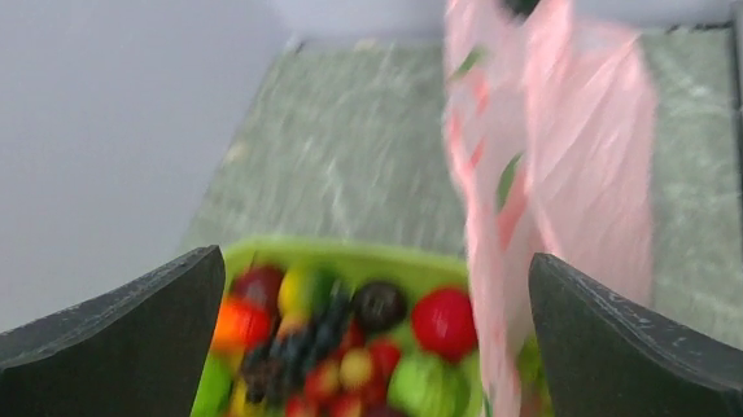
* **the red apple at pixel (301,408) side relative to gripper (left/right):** left
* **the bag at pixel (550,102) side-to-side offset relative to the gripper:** right: 8.6cm
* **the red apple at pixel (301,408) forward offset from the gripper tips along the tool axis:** 10.2cm
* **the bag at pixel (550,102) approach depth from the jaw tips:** 14.9cm
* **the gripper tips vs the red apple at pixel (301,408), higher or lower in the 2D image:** higher
